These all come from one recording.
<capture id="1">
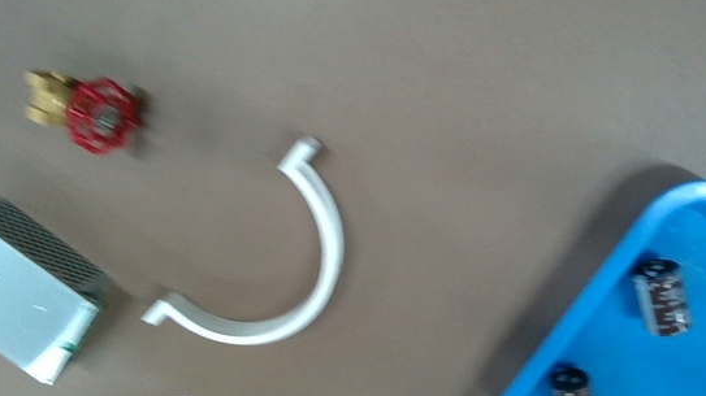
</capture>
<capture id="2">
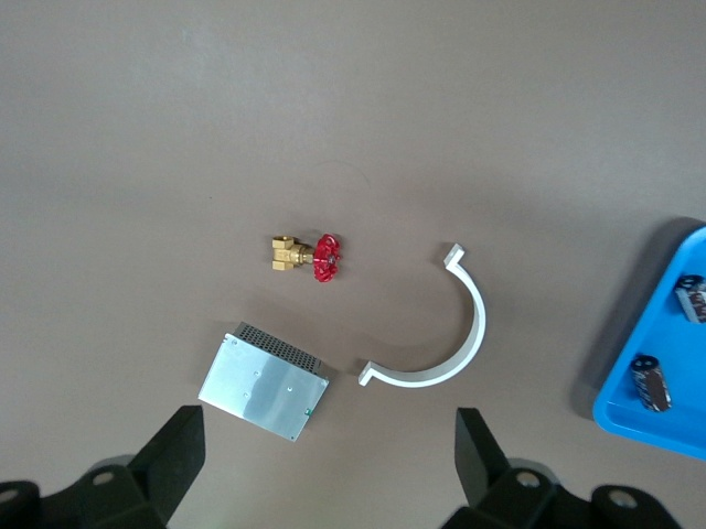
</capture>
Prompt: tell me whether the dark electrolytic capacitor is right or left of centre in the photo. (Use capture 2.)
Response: right

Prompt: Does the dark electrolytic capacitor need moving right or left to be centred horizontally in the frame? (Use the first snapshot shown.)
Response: left

